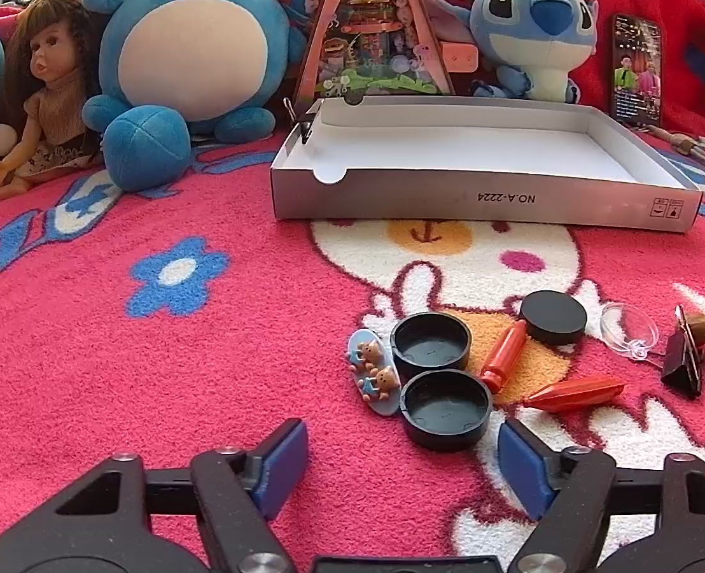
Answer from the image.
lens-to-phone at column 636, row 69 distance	0.505 metres
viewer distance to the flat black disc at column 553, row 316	0.206 metres
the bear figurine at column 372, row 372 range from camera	0.183 metres
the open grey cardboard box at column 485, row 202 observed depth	0.286 metres
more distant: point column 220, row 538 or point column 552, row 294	point column 552, row 294
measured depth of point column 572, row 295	0.230 metres
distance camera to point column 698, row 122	0.501 metres
